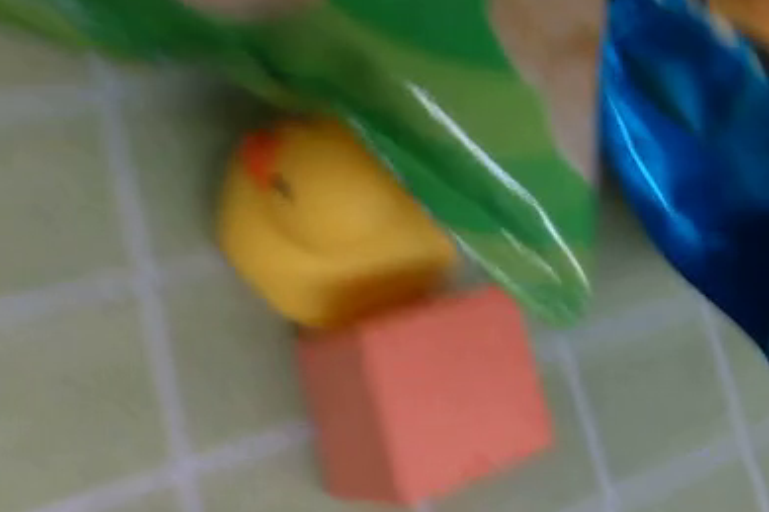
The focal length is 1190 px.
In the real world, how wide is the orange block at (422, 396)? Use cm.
Close to 4.9 cm.
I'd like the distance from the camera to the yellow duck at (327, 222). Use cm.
Depth: 23.6 cm.
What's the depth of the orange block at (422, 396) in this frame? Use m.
0.237 m, roughly.
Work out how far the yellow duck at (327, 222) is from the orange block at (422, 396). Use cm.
It's about 3.9 cm.
